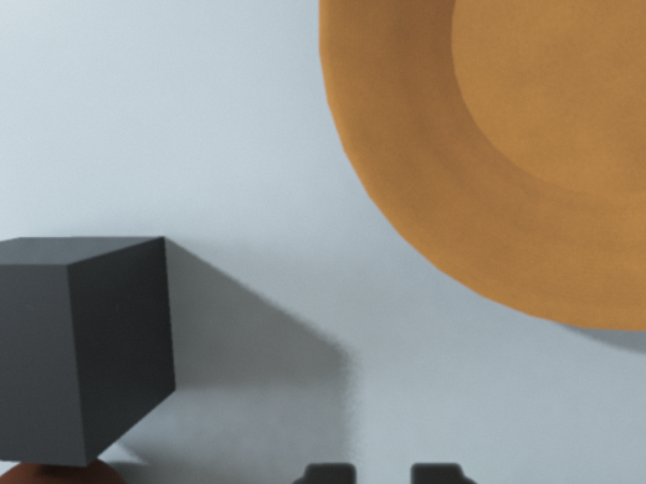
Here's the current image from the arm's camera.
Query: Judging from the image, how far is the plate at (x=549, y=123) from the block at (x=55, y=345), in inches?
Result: About 5.7 in
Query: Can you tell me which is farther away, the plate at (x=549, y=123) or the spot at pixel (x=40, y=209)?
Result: The spot at pixel (x=40, y=209)
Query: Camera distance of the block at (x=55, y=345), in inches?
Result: About 6.2 in
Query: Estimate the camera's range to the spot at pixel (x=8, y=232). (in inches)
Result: About 8.5 in
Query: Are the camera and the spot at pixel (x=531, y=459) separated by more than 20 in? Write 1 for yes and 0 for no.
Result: 0
